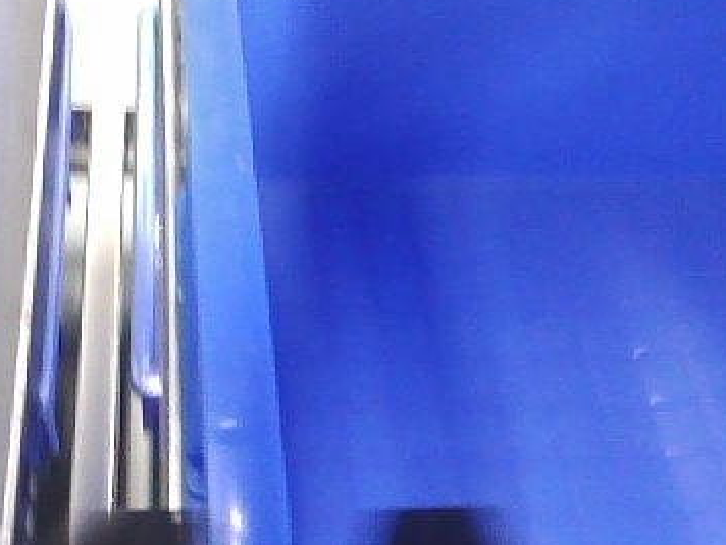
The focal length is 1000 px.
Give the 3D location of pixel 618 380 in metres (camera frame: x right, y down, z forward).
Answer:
(0.099, 0.042, 0.407)

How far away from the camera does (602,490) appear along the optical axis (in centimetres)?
37.5

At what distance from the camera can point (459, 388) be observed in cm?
39.1

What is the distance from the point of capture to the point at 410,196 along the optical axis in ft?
1.471

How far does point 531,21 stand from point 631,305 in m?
0.125

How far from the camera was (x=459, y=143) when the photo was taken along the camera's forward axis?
0.442 metres

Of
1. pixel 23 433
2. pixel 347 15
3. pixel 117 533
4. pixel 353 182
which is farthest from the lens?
pixel 353 182

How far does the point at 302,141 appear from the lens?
42.5 cm

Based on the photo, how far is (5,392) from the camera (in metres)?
0.324

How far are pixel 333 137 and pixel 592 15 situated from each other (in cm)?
11.1

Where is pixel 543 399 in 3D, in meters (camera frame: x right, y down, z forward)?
(0.069, 0.049, 0.395)

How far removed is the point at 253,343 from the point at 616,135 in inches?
11.38

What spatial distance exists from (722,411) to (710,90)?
0.432 feet

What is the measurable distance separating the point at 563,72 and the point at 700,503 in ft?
0.566

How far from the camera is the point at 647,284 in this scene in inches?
17.32

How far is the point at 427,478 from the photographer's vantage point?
14.40 inches

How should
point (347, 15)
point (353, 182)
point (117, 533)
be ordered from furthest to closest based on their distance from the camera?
point (353, 182)
point (347, 15)
point (117, 533)

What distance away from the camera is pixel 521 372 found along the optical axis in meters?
0.401

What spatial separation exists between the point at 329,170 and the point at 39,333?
0.151 meters

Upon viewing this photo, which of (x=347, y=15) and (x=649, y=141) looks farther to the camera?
(x=649, y=141)

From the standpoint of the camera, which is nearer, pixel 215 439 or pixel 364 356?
pixel 215 439

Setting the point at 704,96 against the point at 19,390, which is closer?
the point at 19,390

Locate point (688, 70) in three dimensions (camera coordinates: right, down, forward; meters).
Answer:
(0.130, -0.081, 0.424)
